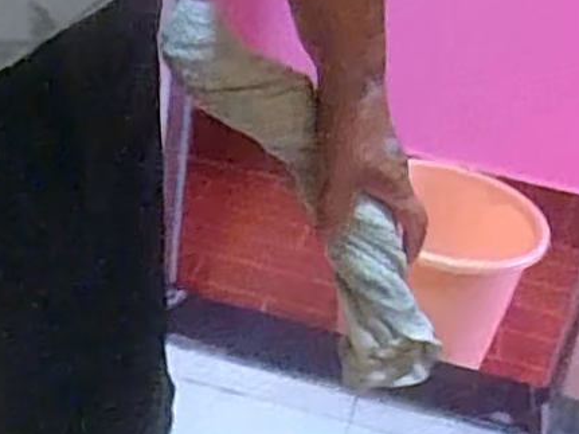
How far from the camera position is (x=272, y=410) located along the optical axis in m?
1.21

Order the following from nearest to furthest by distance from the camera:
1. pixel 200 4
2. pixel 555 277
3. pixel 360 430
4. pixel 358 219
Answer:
pixel 200 4, pixel 358 219, pixel 360 430, pixel 555 277

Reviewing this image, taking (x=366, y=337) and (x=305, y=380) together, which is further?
(x=305, y=380)

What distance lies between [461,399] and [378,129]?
0.81 meters

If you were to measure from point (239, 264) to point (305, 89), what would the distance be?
1.12 metres

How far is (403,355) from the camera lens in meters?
0.63

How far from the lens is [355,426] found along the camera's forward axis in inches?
47.54

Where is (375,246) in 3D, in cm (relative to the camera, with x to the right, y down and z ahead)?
(5.8, 2.0, 59.5)

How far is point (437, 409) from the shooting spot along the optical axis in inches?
49.84

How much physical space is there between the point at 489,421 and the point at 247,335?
531 mm

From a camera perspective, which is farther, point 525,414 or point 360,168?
point 525,414

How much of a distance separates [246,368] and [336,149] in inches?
28.98

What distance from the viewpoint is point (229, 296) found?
165.6 centimetres

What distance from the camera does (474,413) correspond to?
1.25 metres

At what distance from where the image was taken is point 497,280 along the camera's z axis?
146.0cm

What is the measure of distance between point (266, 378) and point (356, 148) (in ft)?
2.42

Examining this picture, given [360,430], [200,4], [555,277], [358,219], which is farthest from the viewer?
[555,277]

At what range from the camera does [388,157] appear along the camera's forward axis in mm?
570

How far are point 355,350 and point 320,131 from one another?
156 mm

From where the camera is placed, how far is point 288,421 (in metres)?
1.20

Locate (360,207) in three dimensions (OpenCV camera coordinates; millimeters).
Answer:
(47, -6, 587)

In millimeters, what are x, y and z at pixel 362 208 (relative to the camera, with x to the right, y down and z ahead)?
(48, -5, 587)
